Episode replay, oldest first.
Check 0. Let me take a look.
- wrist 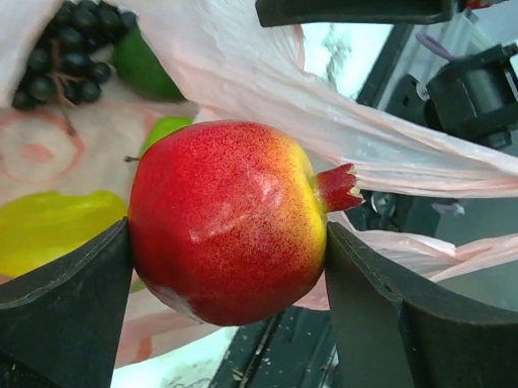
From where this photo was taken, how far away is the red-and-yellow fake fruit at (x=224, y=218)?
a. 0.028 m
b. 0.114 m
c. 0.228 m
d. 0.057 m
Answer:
b.
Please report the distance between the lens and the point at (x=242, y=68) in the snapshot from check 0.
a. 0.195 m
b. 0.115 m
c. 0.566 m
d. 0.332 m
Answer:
a.
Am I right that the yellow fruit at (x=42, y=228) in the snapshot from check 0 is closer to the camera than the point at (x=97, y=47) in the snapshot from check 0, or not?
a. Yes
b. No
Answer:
a.
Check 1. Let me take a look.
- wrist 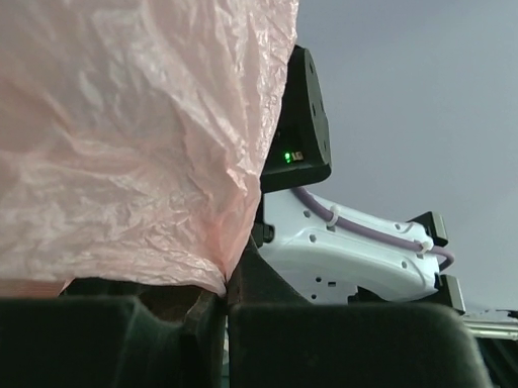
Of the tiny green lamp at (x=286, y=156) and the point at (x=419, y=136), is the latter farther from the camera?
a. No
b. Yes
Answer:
b.
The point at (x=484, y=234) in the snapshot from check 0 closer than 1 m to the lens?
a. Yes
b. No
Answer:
a.
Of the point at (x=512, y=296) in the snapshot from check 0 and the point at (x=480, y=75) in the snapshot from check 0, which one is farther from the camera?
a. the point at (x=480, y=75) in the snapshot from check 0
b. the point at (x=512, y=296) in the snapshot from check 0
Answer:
b.
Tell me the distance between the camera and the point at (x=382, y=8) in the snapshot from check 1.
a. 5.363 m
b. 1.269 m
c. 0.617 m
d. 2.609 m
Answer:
c.
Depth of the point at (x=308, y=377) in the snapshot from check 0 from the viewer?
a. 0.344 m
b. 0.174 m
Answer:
a.
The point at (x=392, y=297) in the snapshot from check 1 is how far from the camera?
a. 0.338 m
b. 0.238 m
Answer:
a.
